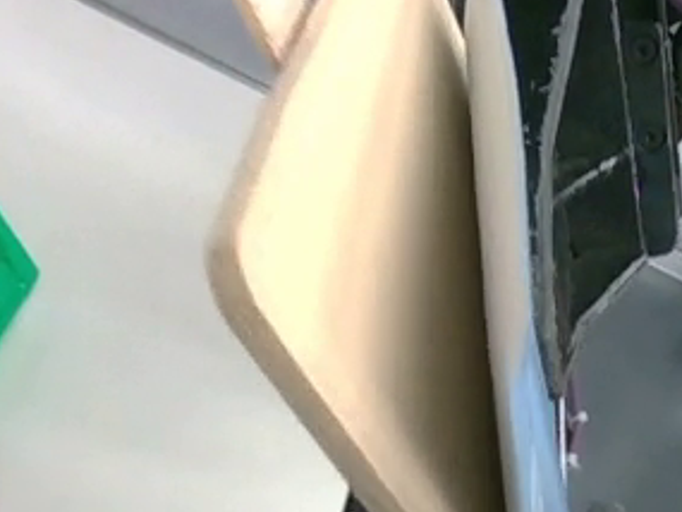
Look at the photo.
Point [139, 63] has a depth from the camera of 33.7in.
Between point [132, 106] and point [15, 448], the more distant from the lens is point [132, 106].
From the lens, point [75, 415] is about 24.7in away.
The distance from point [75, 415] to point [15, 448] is 1.5in.
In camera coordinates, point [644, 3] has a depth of 9.0in.
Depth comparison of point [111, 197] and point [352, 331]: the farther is point [111, 197].
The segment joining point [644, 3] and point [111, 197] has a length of 22.3in.
